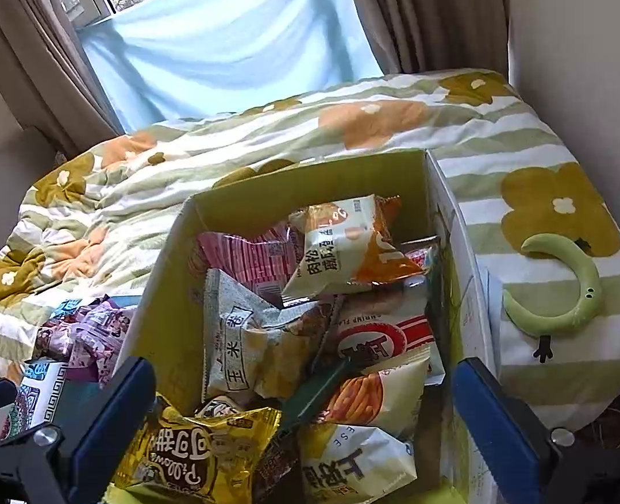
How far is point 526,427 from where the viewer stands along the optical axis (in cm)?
7.2

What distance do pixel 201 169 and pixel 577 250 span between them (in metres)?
0.965

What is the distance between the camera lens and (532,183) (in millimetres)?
624

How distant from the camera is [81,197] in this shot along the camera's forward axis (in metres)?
1.136

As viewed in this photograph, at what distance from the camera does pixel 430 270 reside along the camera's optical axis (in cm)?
27.5

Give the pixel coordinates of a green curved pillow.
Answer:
(585, 283)

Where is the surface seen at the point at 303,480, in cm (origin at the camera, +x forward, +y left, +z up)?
(21.7, 0.4, -16.4)

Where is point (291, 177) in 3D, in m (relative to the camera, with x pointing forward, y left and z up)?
(0.346, 0.018, 0.073)

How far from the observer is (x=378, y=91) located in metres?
1.063

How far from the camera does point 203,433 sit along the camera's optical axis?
184 mm

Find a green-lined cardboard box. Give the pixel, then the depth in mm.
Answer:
(162, 283), 290 mm

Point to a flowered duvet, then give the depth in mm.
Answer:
(243,145), 1020 mm

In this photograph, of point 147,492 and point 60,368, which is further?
point 60,368

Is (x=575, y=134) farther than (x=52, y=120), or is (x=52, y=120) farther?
(x=52, y=120)

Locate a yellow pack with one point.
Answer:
(197, 461)

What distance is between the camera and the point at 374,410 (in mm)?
213

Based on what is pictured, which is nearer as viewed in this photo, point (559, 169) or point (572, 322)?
point (572, 322)

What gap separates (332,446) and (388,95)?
1056 millimetres

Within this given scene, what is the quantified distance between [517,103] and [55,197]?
5.218 ft

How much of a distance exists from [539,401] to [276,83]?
148.3cm

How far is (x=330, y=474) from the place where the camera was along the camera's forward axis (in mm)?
201
